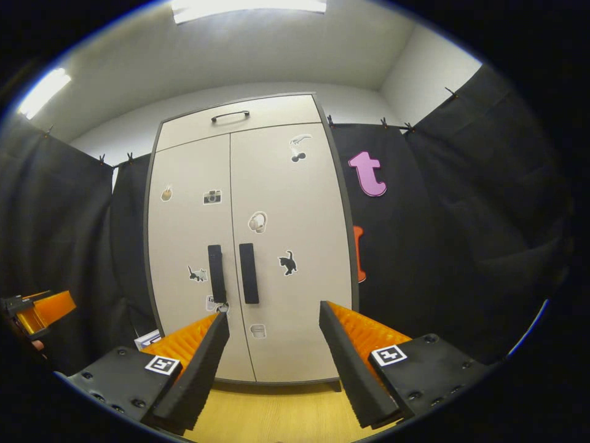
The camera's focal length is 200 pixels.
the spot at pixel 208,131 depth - 48.8cm
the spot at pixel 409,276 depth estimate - 86.8cm
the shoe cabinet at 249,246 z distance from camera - 40.3cm
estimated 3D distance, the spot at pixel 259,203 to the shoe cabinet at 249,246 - 11.6cm
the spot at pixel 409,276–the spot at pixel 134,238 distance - 150.9cm
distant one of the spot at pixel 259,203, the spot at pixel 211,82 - The spot at pixel 211,82
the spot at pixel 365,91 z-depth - 164.1cm
